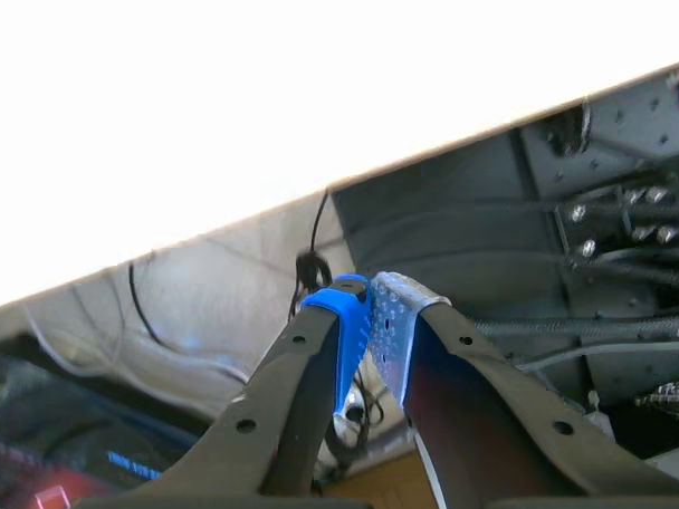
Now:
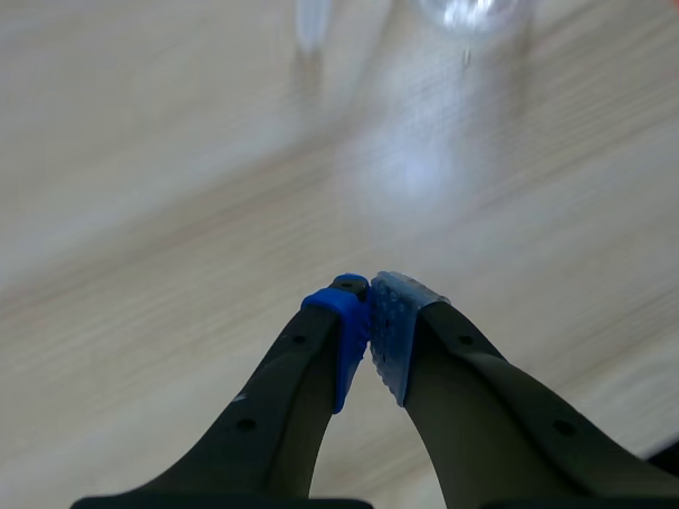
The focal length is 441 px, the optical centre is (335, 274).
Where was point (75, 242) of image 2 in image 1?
out of view
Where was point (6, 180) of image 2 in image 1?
out of view
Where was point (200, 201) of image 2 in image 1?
out of view
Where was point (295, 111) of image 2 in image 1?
out of view
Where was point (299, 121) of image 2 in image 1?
out of view
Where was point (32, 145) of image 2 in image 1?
out of view
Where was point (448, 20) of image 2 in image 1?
out of view
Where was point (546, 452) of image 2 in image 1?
on the gripper
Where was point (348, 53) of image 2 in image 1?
out of view
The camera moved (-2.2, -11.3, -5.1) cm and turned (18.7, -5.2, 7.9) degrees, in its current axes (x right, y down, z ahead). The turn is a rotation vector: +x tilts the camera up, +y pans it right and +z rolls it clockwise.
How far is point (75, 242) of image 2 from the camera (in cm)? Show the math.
Same point in image 1: out of view, so can't triangulate
Depth ~ 22.0 cm
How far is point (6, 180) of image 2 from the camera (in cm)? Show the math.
Same point in image 1: out of view, so can't triangulate
Depth ~ 23.0 cm
